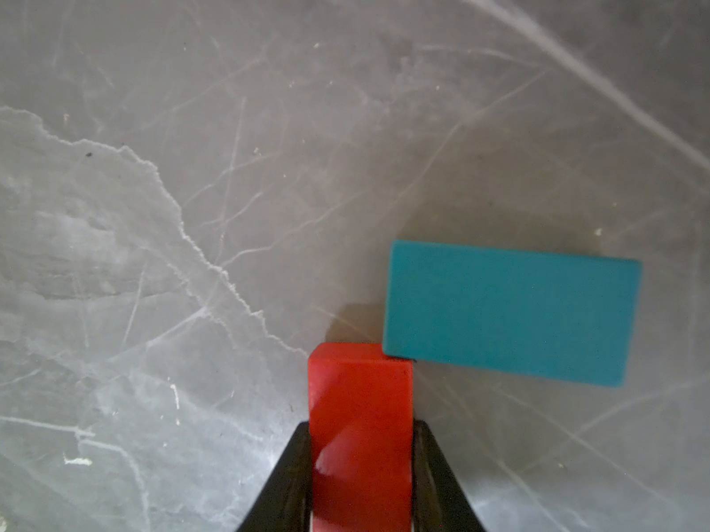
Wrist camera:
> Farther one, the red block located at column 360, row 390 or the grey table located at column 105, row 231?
The grey table.
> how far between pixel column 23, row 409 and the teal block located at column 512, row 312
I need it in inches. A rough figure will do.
7 in.
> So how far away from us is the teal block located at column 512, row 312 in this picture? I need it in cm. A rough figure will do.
7 cm.
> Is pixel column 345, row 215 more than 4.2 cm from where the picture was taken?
Yep.
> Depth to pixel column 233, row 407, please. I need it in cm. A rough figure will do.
11 cm.
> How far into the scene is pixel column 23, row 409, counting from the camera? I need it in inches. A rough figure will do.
5 in.
